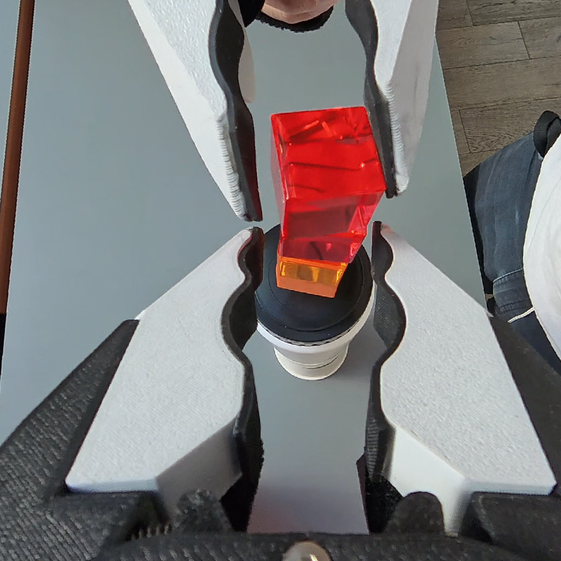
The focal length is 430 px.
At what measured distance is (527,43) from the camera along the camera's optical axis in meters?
1.435

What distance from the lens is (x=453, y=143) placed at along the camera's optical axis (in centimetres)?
55.9

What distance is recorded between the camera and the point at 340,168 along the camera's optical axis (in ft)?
0.335

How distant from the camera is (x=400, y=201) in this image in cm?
54.6

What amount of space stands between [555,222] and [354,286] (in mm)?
282

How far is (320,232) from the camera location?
0.126 meters

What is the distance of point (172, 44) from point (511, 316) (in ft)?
1.590

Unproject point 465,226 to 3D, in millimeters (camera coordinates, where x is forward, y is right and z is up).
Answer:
(531, 243, 73)

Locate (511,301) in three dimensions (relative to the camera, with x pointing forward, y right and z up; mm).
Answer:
(469, 268, -21)

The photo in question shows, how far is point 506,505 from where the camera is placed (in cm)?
5.8

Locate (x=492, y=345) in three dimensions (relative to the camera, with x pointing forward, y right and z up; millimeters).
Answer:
(83, 43, -13)

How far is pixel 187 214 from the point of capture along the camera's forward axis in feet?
1.848

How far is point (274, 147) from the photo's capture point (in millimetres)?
107

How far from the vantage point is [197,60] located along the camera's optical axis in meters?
0.100
